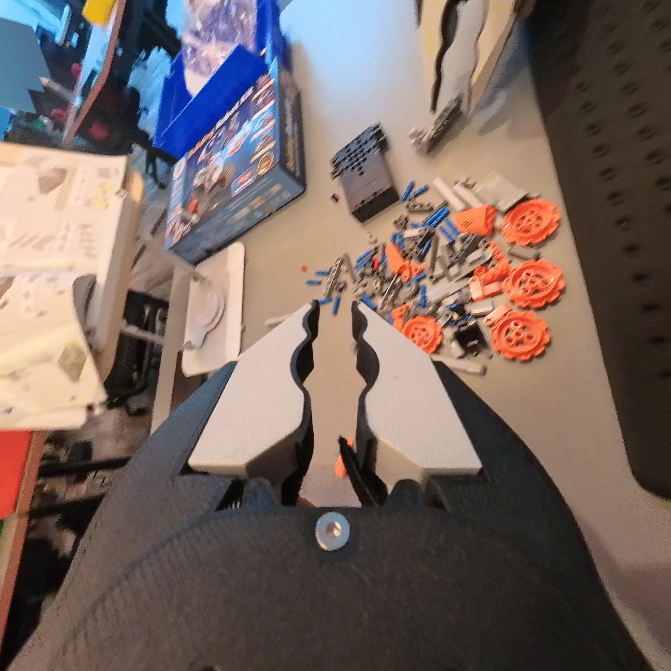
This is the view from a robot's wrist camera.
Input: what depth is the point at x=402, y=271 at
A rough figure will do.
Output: Approximately 30 centimetres.
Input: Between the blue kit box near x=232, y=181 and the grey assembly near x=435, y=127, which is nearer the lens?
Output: Going with the grey assembly.
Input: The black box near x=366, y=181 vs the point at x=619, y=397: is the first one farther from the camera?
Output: yes
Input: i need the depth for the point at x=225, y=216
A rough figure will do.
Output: The point at x=225, y=216 sits about 47 centimetres away.
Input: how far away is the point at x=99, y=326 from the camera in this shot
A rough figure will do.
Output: It's roughly 32 centimetres from the lens.
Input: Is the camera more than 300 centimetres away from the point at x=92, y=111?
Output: no
